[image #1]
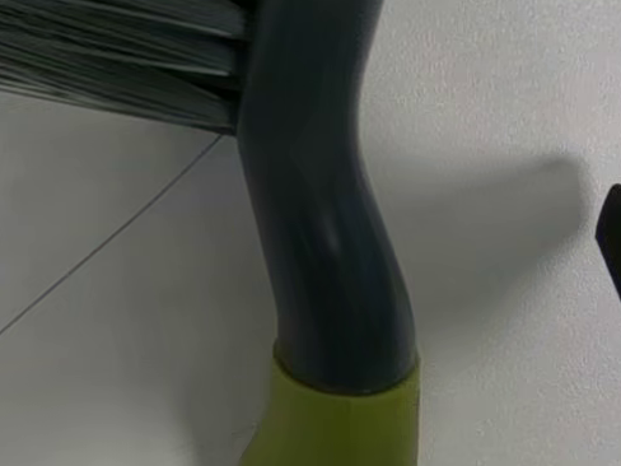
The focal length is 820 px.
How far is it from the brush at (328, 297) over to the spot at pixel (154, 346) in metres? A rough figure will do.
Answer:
0.05 meters
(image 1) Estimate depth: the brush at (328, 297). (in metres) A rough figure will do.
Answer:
0.11 meters
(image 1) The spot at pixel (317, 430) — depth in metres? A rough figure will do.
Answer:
0.11 meters
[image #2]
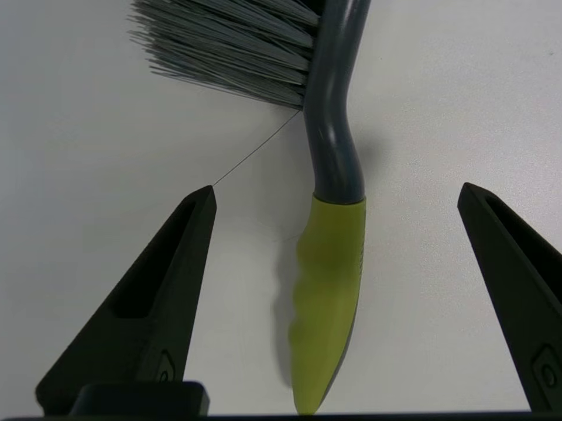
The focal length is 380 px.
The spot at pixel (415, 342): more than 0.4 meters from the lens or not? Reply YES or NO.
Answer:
NO
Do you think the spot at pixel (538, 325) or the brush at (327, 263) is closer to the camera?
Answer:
the spot at pixel (538, 325)
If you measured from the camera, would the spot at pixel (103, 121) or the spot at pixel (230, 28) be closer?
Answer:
the spot at pixel (230, 28)
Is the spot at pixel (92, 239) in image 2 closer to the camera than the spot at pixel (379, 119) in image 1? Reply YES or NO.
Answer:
NO
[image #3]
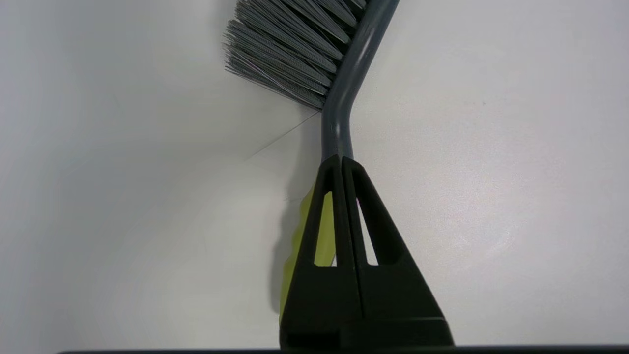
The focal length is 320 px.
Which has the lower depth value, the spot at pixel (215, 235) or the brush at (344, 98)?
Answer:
the brush at (344, 98)
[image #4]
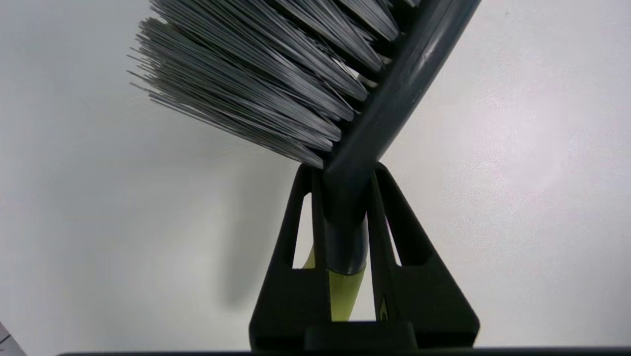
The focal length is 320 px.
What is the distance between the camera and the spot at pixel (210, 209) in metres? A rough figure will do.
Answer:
0.21 meters
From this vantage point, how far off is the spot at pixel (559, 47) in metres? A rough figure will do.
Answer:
0.17 meters
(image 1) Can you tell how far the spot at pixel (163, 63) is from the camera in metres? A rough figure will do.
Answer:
0.11 meters
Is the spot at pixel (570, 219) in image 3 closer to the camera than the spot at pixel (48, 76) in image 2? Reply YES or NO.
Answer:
NO
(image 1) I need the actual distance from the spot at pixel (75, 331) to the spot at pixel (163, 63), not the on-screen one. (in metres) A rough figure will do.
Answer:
0.06 meters
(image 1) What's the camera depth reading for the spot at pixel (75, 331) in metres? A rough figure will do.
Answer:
0.14 meters
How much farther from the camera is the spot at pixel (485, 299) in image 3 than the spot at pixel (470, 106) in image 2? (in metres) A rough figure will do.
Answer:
0.07 meters
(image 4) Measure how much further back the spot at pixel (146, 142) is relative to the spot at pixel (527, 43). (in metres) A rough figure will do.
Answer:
0.03 meters
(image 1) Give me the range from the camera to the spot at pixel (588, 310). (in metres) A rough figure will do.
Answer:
0.14 meters
